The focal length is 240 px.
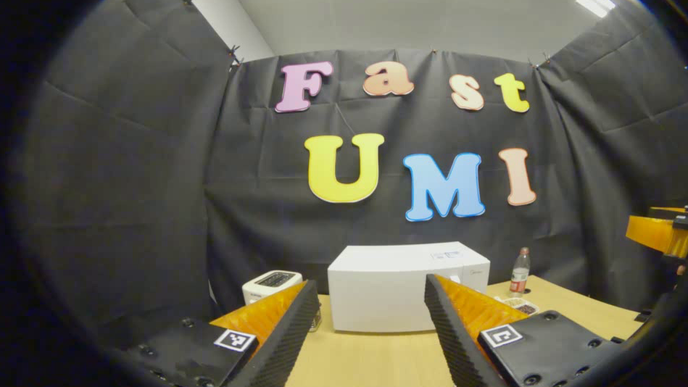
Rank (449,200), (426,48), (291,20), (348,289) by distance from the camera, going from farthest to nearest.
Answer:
(291,20) → (426,48) → (449,200) → (348,289)

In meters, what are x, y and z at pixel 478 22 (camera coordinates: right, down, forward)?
(1.367, -2.027, 1.465)

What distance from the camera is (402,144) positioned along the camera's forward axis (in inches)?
38.53

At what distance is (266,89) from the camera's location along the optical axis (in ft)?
3.633

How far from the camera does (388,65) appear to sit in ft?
3.484

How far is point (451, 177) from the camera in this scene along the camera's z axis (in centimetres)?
92.7

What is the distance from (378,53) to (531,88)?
993mm

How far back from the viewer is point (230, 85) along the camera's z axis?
43.06 inches

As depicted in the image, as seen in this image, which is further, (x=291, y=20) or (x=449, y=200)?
(x=291, y=20)

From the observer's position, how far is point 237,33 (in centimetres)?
164.1

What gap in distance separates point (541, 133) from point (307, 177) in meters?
1.262

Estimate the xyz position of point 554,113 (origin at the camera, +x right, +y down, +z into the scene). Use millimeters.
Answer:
(1208, -501, 845)

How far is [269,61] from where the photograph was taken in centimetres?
113.6

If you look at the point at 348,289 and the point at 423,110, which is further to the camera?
the point at 423,110

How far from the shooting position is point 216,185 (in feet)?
3.307

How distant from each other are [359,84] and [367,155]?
17.98 inches

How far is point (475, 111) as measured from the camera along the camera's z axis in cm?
95.1

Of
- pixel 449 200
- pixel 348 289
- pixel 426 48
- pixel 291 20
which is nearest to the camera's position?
pixel 348 289

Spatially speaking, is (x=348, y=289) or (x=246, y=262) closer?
(x=348, y=289)

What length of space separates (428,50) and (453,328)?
4.778ft

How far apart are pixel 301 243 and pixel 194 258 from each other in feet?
1.696

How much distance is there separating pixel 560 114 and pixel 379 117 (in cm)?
112.9

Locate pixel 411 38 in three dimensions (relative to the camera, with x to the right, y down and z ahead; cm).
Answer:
(74.1, -203.6, 203.0)
